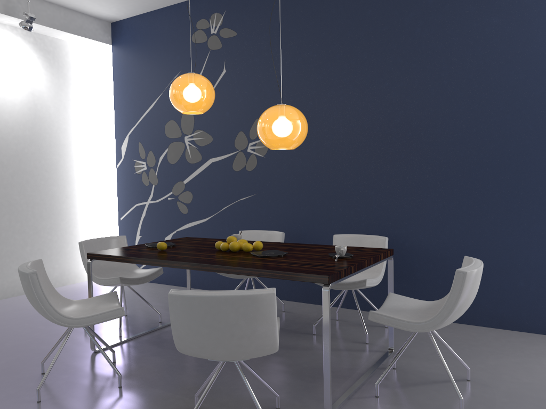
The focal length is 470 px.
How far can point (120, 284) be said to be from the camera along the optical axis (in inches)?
159

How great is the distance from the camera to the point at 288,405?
8.99 ft

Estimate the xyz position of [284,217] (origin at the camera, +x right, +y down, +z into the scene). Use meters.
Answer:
(0.13, 0.14, 5.11)

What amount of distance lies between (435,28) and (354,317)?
2.73 meters

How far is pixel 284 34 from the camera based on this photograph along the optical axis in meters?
5.00

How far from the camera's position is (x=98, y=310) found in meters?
3.17

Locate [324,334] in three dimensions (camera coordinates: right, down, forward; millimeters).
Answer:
(282, 713, 2588)

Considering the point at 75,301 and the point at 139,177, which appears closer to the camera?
the point at 75,301

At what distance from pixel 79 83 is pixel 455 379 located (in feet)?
18.7

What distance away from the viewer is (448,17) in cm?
413

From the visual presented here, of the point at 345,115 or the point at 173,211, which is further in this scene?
the point at 173,211

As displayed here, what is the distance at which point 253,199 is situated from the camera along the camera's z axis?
532 centimetres

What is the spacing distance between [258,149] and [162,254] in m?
2.12

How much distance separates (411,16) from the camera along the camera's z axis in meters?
4.30

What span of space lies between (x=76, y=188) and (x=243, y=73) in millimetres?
2809

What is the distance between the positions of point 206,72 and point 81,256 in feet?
8.53

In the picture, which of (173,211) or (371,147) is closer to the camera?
(371,147)

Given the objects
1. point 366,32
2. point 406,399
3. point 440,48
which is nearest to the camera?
point 406,399

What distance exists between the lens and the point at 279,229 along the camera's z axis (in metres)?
5.16

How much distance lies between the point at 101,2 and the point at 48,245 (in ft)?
10.0

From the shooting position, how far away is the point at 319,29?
479 centimetres

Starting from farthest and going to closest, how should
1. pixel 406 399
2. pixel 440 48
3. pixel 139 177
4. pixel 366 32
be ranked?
pixel 139 177, pixel 366 32, pixel 440 48, pixel 406 399

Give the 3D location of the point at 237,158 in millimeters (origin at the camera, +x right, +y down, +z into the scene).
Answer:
(-405, -527, 5404)
